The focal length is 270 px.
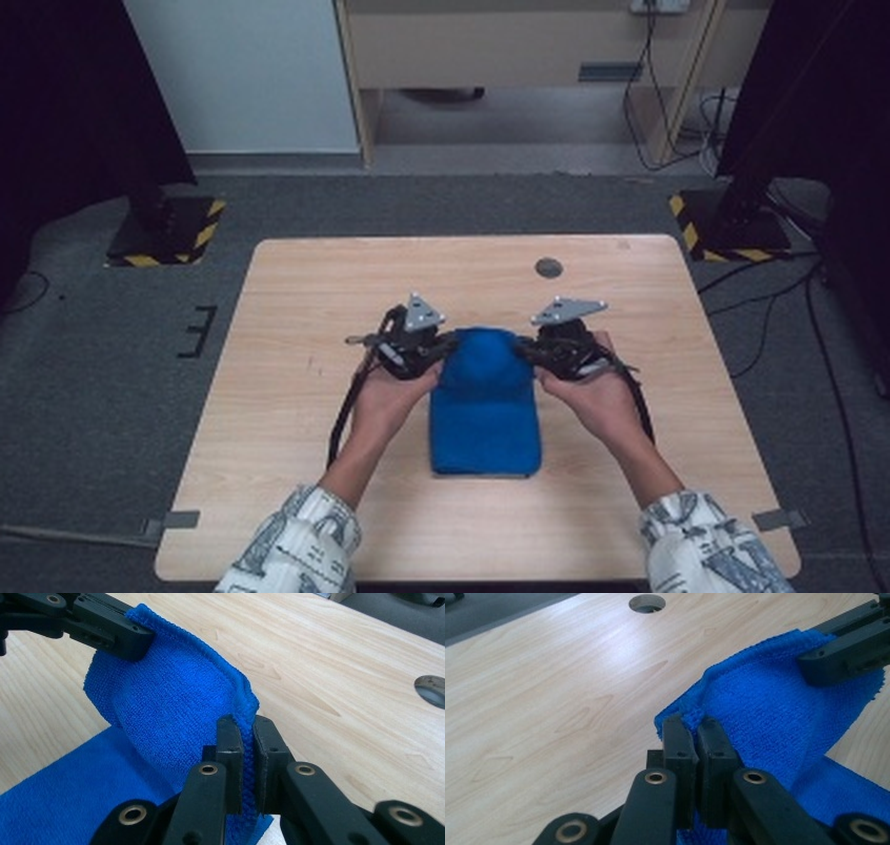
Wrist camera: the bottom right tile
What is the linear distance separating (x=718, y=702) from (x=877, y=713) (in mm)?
210

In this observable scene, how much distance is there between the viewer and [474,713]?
23.4cm

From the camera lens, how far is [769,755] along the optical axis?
11.8 cm

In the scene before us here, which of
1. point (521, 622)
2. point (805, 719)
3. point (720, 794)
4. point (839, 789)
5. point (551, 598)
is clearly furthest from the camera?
point (551, 598)

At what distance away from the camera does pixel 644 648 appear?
295 mm

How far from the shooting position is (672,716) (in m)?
0.107

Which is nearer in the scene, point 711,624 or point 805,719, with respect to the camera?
point 805,719

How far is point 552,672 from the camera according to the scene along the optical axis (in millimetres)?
268

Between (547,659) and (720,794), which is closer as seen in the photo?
(720,794)

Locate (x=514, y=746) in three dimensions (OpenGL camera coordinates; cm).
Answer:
(-12.5, -2.3, -21.3)

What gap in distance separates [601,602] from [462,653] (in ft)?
0.576

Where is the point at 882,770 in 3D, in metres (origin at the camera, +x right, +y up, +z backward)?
(0.167, -0.040, -0.208)

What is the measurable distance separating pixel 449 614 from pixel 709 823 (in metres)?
1.819

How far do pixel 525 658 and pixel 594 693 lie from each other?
0.098m

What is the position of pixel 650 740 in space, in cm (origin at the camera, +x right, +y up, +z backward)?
(-1.4, -1.8, -22.0)

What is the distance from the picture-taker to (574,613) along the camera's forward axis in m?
0.336

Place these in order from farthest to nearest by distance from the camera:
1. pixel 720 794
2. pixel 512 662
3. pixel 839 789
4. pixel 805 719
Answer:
pixel 512 662 > pixel 839 789 > pixel 805 719 > pixel 720 794

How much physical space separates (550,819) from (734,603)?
33.2 cm

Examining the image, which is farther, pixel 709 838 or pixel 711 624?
pixel 711 624

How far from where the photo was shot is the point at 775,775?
120 mm

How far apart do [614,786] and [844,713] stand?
0.155 m

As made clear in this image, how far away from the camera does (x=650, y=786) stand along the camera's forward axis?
0.066 metres

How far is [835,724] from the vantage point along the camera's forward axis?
149 mm
